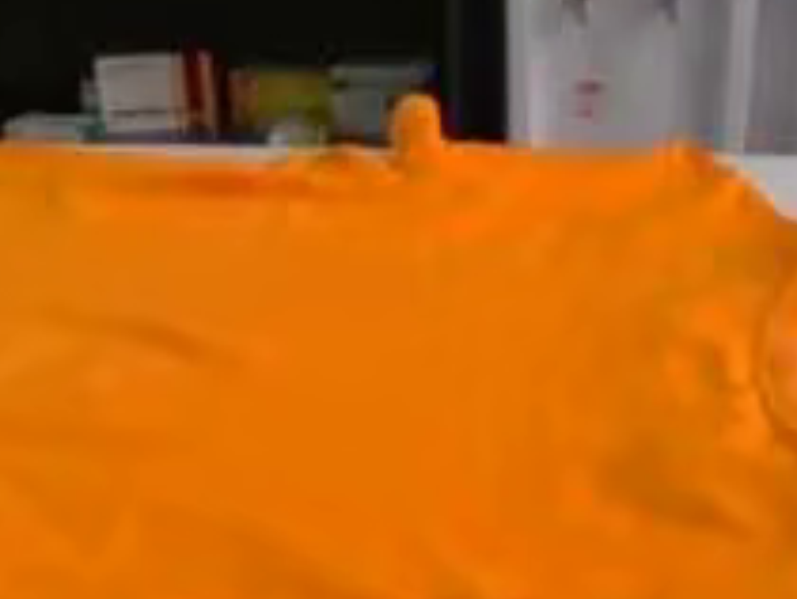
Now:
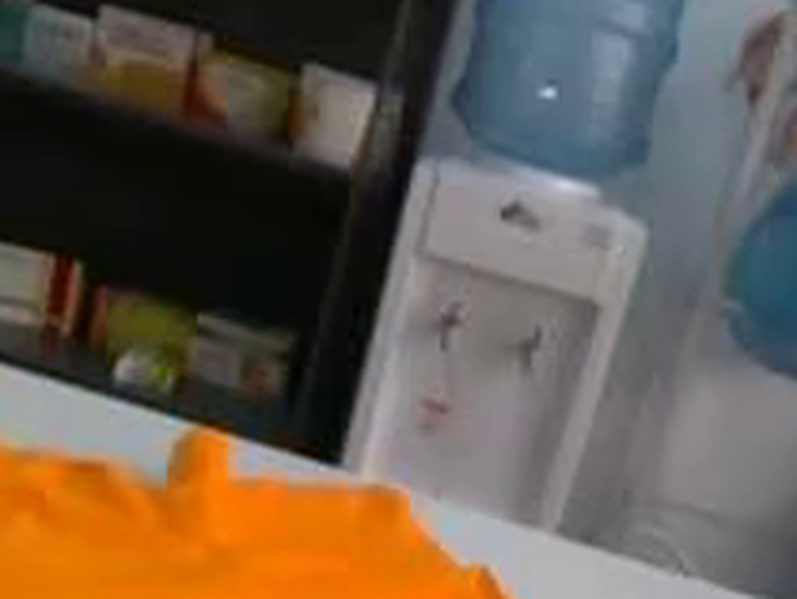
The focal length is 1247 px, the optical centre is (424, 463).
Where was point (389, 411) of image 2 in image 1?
[542, 107]
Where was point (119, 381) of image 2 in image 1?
hidden
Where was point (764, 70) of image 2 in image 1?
out of view
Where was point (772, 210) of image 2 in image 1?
out of view
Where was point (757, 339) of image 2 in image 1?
out of view
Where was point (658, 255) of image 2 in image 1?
out of view
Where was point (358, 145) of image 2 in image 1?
out of view
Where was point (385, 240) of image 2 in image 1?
out of view
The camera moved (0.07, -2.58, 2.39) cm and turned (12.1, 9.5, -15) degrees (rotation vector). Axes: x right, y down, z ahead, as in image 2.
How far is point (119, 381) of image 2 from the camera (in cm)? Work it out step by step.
Match in image 1: hidden, so can't triangulate
Depth ≈ 175.9 cm
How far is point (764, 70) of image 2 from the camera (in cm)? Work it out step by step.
Match in image 1: out of view, so can't triangulate
Depth ≈ 154.3 cm
